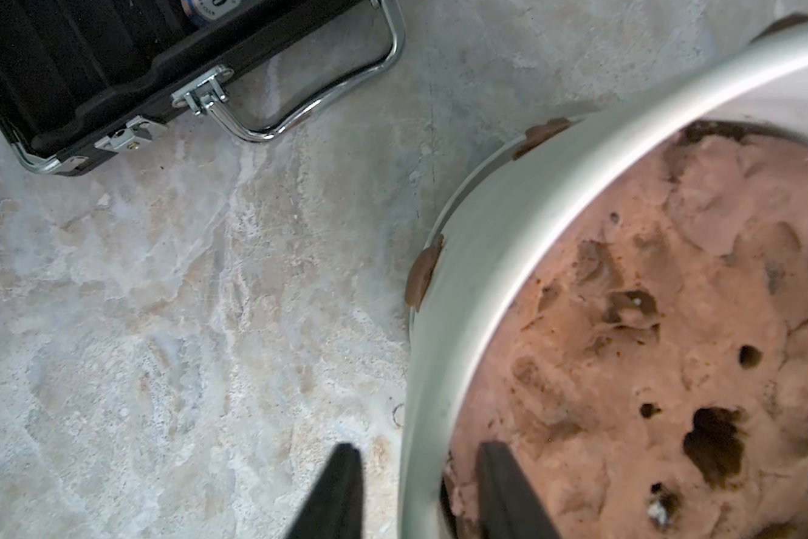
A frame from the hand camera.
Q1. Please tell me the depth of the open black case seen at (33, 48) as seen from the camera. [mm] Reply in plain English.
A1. The camera is 216 mm from the open black case seen at (33, 48).

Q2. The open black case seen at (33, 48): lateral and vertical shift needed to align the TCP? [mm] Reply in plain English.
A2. Just 205 mm left and 71 mm up.

